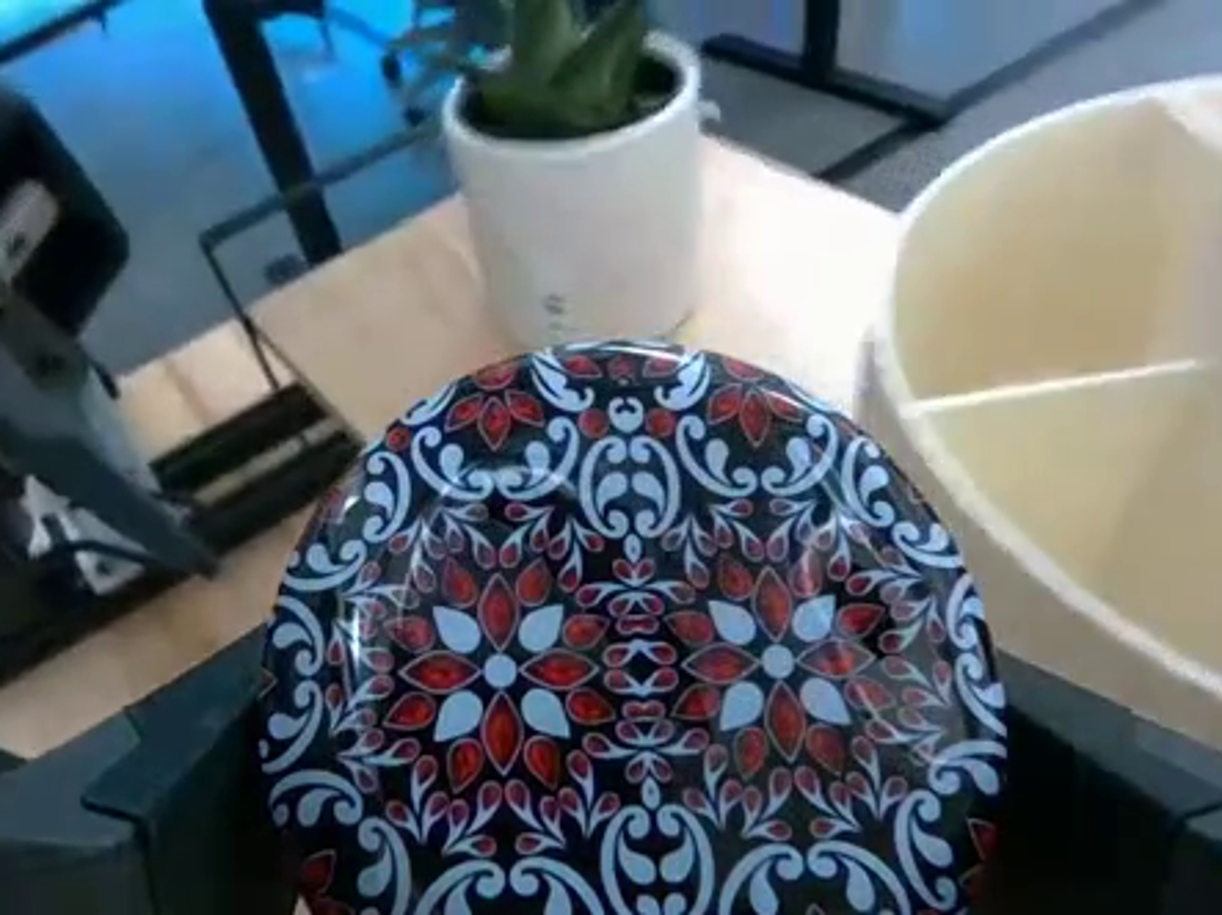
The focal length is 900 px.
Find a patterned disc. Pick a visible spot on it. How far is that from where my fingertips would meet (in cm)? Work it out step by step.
Where the fingertips would meet: at (628, 648), depth ~ 10.9 cm
Patterned disc: at (624, 662), depth ~ 7.3 cm
Forward = object depth - fingertip depth = 7.3 - 10.9 = -3.6 cm
Right of the fingertips ~ -0.4 cm
Down from the fingertips ~ -0.5 cm
Distance = sqrt(forward**2 + right**2 + down**2) = sqrt((-3.6)**2 + (-0.4)**2 + (-0.5)**2) = 3.7 cm
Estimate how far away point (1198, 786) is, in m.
0.063
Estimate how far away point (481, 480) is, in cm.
7.9
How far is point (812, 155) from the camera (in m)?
2.013
